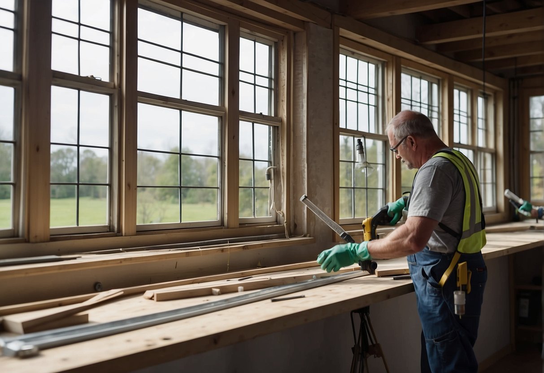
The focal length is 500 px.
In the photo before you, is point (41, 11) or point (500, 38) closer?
point (41, 11)

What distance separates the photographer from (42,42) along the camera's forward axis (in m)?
2.50

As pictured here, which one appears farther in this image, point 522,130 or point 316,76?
point 522,130

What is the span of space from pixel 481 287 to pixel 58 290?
2140 millimetres

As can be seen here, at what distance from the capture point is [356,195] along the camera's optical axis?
15.5 ft

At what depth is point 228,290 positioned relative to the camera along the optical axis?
262 centimetres

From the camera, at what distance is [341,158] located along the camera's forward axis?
4566mm

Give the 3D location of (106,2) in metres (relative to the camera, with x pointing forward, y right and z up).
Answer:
(2.88, -0.95, 1.06)

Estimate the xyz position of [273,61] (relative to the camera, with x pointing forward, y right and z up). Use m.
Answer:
(3.92, 0.01, 0.98)

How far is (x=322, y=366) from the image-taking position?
3480 mm

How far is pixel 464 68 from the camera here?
610cm

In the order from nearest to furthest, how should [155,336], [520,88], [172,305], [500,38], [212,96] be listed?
[155,336], [172,305], [212,96], [500,38], [520,88]

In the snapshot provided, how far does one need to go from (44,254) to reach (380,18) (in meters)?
3.71

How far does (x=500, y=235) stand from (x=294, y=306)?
3.97m

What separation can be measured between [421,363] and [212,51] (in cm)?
244

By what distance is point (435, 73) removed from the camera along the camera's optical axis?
5.75m

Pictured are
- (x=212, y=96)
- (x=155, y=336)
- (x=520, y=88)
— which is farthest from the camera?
(x=520, y=88)

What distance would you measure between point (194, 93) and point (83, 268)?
142 centimetres

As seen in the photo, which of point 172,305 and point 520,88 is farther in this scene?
point 520,88

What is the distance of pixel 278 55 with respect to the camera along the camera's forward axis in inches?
155

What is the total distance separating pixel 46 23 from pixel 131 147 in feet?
2.53

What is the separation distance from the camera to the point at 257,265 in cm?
346

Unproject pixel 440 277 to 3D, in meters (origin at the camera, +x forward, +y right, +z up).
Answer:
(2.54, 0.85, -0.46)
